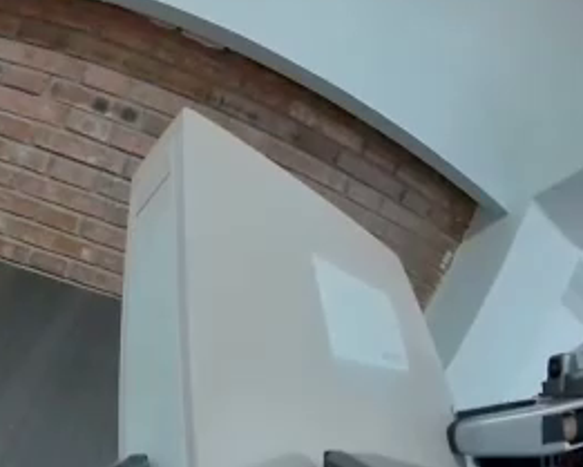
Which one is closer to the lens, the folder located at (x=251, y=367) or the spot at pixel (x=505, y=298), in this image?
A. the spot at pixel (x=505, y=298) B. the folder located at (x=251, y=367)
B. the folder located at (x=251, y=367)
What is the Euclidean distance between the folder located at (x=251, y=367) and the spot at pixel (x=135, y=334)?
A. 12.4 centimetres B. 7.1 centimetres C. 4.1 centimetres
C. 4.1 centimetres
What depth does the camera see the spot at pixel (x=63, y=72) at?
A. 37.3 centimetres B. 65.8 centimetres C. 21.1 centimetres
B. 65.8 centimetres
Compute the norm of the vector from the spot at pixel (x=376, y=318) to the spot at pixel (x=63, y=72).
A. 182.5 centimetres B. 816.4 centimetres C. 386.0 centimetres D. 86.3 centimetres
D. 86.3 centimetres
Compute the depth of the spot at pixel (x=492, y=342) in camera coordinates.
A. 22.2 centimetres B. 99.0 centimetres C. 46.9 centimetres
B. 99.0 centimetres
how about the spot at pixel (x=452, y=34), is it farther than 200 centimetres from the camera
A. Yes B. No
B. No
